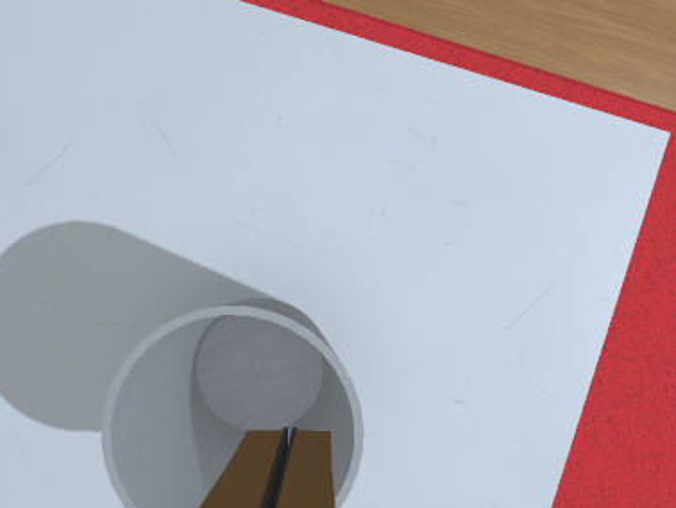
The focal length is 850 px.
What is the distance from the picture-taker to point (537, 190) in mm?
355

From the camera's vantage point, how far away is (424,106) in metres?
0.352

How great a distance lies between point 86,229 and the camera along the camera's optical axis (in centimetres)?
36.0

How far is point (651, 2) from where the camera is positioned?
95.0 centimetres

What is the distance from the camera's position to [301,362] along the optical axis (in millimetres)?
361

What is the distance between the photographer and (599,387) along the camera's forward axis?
1.199 feet

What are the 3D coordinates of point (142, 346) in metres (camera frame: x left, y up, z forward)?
(0.062, -0.029, 0.276)

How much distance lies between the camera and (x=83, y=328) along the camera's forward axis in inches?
14.36

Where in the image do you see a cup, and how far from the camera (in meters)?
[215,399], 0.363 meters

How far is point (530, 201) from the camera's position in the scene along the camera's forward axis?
14.01 inches
